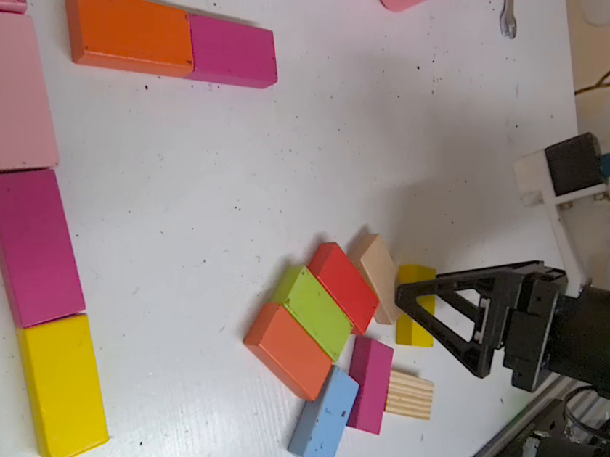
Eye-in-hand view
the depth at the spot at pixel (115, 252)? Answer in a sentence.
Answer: From the lens, the spot at pixel (115, 252) is about 9.2 inches away.
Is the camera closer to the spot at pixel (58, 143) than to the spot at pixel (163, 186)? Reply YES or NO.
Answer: YES
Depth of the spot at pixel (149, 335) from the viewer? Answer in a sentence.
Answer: The photo places the spot at pixel (149, 335) at a depth of 9.5 inches.
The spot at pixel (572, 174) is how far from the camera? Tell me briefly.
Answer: The spot at pixel (572, 174) sits 13.8 inches from the camera.
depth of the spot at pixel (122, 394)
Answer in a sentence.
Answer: The range from the camera to the spot at pixel (122, 394) is 9.0 inches.
